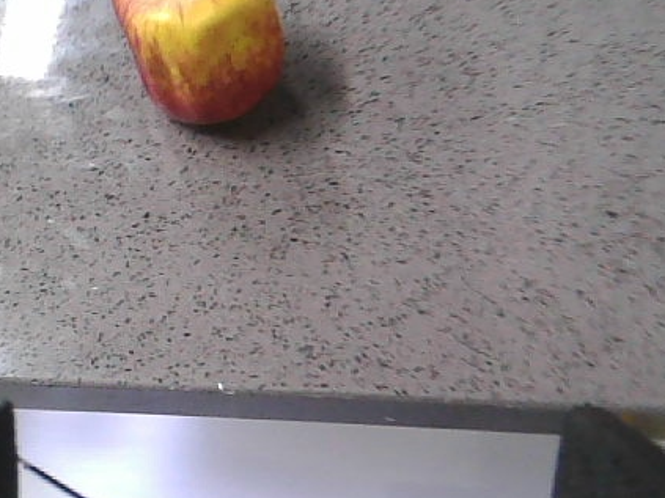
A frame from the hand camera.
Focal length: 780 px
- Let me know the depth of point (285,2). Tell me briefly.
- Roughly 38.2cm.
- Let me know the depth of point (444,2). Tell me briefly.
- Roughly 38.3cm.
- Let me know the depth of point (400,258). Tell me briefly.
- Roughly 32.0cm.
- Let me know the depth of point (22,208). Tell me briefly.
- Roughly 32.7cm.
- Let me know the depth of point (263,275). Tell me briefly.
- Roughly 31.4cm.
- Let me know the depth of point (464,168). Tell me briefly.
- Roughly 34.0cm.
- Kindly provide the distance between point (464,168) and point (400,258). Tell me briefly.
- About 5.3cm, straight-line.
